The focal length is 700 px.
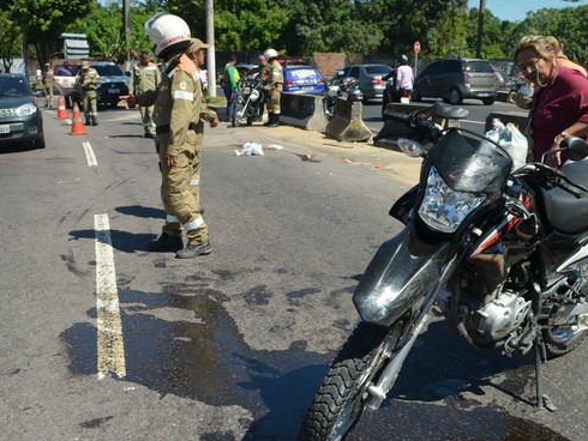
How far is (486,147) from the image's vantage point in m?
3.01

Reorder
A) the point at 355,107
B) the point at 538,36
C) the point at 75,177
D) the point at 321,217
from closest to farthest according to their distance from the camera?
the point at 538,36, the point at 321,217, the point at 75,177, the point at 355,107

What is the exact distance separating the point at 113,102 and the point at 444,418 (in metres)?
25.1

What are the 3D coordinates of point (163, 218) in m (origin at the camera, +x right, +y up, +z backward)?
(-1.46, 0.02, -7.85)

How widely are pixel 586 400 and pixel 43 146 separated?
13.2 metres

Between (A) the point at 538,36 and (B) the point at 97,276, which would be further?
(B) the point at 97,276

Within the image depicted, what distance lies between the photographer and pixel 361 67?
29.5 metres

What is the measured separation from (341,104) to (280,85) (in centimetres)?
372

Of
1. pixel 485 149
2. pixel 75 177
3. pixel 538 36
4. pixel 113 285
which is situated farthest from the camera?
pixel 75 177

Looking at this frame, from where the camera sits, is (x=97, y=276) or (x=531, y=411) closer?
(x=531, y=411)

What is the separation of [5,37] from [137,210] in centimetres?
6951

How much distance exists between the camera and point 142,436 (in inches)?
127

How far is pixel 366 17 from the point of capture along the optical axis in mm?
60897

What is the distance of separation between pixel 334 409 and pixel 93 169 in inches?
384

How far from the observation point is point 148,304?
5036 millimetres

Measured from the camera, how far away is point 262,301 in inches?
200

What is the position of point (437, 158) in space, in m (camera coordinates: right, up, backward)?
(0.62, 0.27, -3.00)

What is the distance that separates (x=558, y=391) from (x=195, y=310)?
2.46 metres

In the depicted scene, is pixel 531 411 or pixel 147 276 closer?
pixel 531 411

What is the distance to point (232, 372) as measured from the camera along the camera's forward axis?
3928 mm

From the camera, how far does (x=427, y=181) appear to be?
3000 millimetres

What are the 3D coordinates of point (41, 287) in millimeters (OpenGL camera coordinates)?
(-1953, -516, -5437)

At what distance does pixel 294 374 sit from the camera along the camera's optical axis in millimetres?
3873
